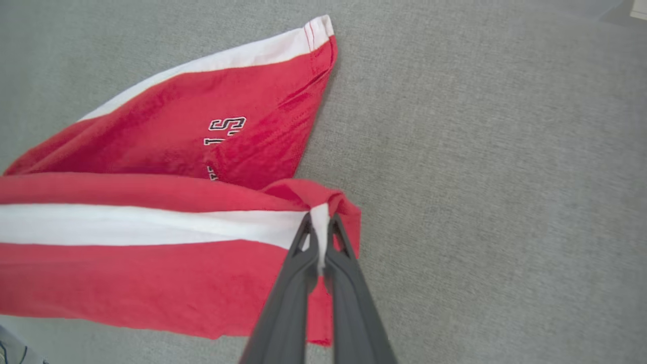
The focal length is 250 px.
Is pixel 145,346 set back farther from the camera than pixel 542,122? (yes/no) yes
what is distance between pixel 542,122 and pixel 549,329 roughly 12.3 centimeters
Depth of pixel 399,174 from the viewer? roughly 16.0 centimeters
